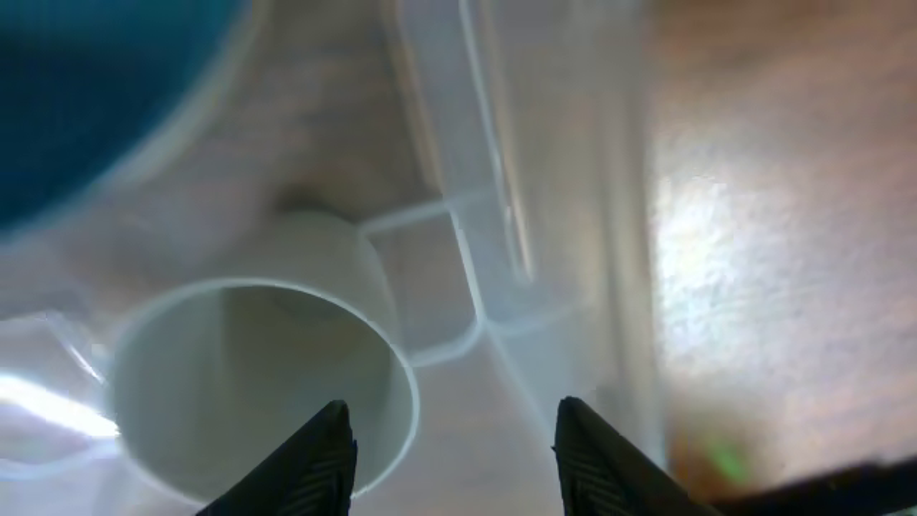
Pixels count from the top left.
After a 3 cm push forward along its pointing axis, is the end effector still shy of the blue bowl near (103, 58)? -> Yep.
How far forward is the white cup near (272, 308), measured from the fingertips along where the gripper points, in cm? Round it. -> 10 cm.
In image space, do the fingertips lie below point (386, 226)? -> Yep.
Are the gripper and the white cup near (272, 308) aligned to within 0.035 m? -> Nope.
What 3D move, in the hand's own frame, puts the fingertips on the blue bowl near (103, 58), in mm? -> 108 mm left, 65 mm up and 83 mm forward.
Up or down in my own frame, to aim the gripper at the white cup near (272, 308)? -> Down.
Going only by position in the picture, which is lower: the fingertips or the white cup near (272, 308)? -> The fingertips.
